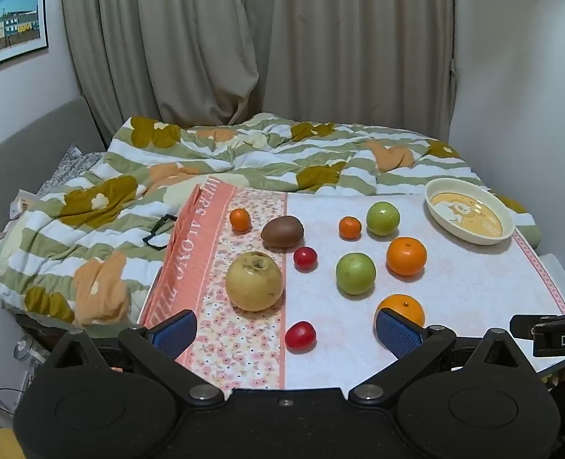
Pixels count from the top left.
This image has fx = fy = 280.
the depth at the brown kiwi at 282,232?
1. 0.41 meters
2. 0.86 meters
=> 1.
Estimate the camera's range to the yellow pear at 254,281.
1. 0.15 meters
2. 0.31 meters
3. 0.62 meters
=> 2.
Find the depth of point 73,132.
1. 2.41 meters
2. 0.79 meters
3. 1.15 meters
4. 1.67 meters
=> 3.
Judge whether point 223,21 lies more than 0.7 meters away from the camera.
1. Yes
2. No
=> 1.
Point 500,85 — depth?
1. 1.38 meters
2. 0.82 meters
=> 2.
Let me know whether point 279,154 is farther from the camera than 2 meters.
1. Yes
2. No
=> 2.
